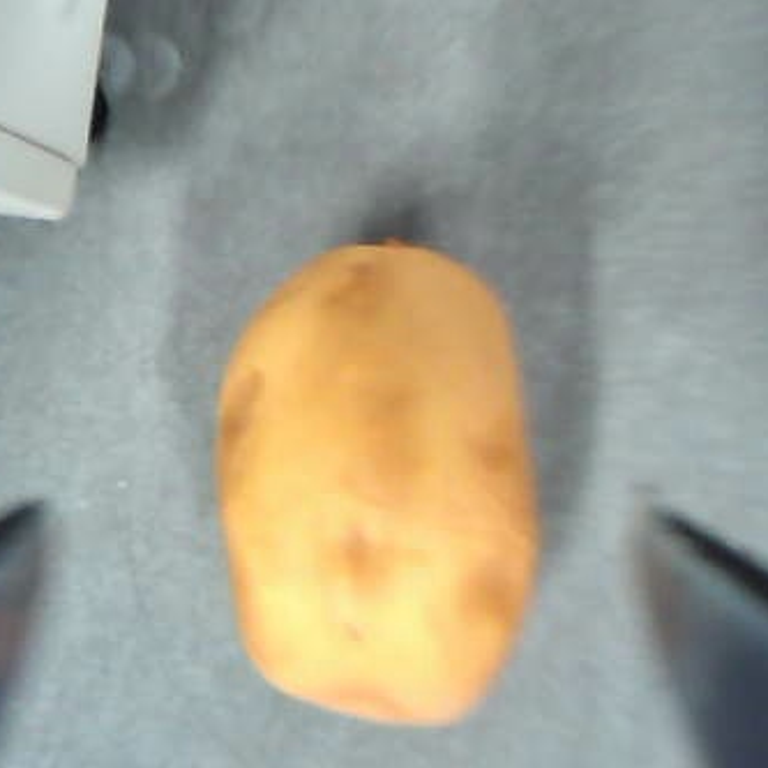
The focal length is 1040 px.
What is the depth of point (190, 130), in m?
0.254
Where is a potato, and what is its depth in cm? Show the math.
Position in the image: (372, 441)
Edge pixels: (351, 248), (401, 723)
Span in pixels = sqrt((401 - 351)**2 + (723 - 248)**2) = 478 px
Physical span ~ 8.9 cm
Depth = focal length * physical span / span in pixels = 1040 * 8.9 / 478 = 19.4 cm
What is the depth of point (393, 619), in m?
0.184
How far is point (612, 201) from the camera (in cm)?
23.5
